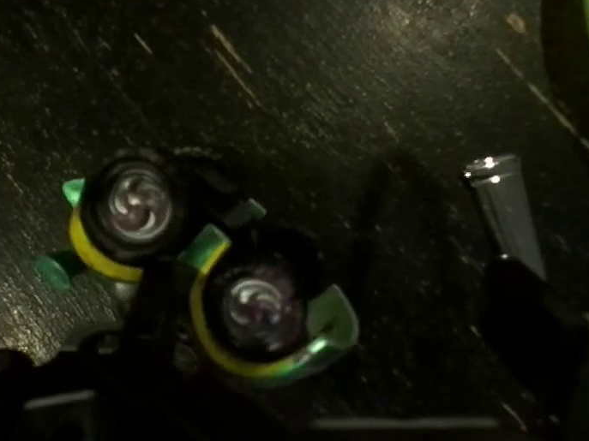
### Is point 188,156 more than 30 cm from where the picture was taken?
no

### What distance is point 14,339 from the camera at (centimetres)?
~20.7 cm

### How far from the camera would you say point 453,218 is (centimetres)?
~21.4 cm

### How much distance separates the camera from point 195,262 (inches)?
~6.3 in

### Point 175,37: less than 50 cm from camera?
yes

